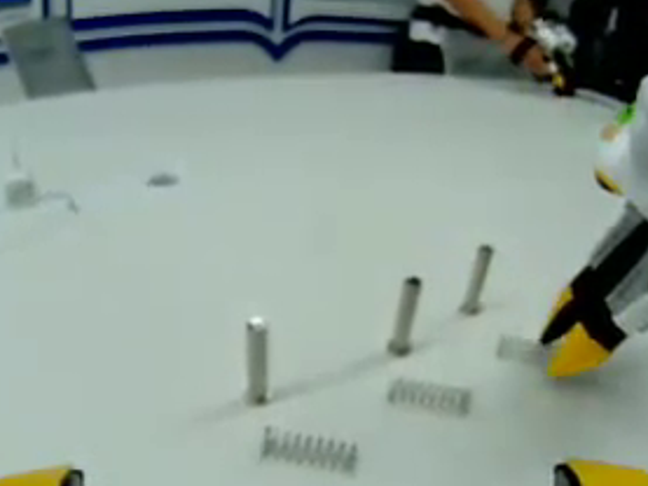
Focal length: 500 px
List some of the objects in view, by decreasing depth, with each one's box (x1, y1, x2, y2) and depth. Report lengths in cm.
- gray mesh chair: [2, 16, 96, 98], 130.0 cm
- metal spring: [496, 334, 550, 367], 34.4 cm
- metal cylindrical pin: [388, 276, 421, 355], 33.1 cm
- metal spring: [388, 379, 470, 416], 29.8 cm
- metal cylindrical pin: [246, 318, 269, 404], 26.3 cm
- metal spring: [260, 428, 358, 474], 25.7 cm

